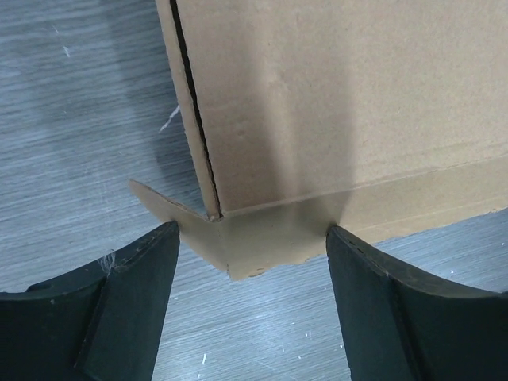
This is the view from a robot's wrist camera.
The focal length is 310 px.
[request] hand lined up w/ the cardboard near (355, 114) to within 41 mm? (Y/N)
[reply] N.
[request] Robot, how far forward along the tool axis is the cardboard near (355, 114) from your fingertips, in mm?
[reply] About 16 mm.
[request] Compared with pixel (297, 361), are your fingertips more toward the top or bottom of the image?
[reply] Top.
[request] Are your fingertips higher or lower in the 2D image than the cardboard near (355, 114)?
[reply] Lower.
